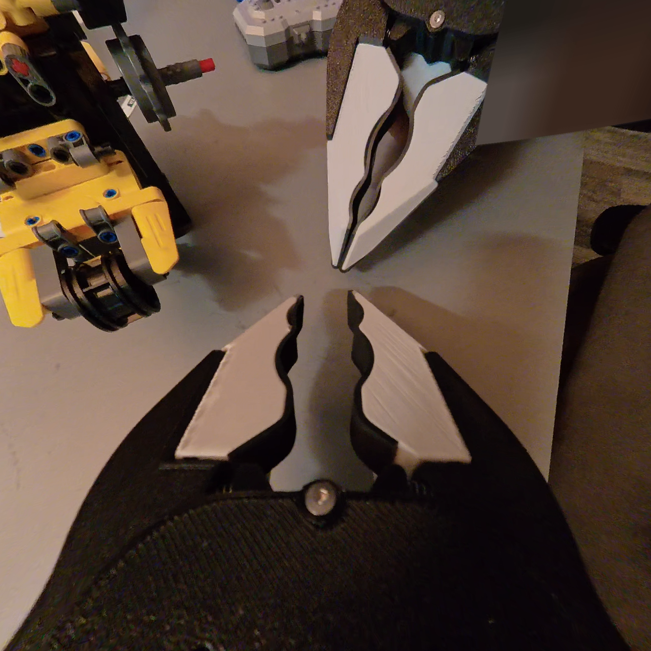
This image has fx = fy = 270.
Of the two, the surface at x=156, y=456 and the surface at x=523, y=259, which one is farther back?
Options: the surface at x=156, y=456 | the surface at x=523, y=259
the surface at x=523, y=259
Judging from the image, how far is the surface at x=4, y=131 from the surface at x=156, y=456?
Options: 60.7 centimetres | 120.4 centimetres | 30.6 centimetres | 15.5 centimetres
15.5 centimetres
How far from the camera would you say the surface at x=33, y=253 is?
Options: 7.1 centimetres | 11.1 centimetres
11.1 centimetres
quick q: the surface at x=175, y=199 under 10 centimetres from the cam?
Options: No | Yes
No
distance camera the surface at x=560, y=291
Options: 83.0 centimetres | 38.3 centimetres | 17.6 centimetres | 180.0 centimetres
17.6 centimetres
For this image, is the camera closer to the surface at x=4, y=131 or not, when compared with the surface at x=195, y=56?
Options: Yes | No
Yes
